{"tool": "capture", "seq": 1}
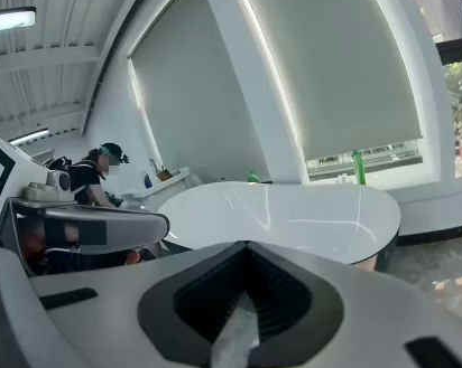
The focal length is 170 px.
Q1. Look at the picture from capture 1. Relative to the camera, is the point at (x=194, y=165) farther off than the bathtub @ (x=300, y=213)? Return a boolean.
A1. true

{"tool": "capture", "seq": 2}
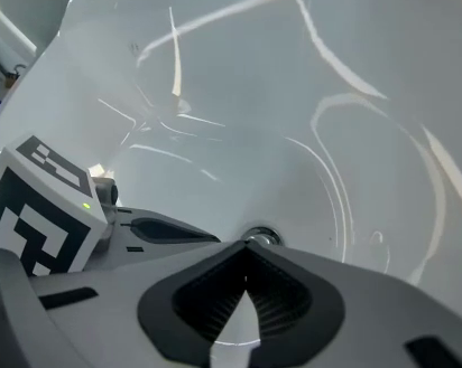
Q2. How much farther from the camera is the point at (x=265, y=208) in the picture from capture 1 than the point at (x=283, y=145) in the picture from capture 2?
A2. 0.94m

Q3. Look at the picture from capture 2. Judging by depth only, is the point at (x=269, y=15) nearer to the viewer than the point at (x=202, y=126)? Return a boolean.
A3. true

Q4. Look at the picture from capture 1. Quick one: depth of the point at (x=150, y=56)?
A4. 1.51m

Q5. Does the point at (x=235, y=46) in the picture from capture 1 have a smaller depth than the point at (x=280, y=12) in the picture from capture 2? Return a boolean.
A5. false

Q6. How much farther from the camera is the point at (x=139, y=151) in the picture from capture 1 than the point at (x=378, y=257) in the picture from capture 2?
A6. 1.99m

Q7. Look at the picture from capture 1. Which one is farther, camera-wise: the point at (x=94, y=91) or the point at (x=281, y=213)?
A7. the point at (x=94, y=91)

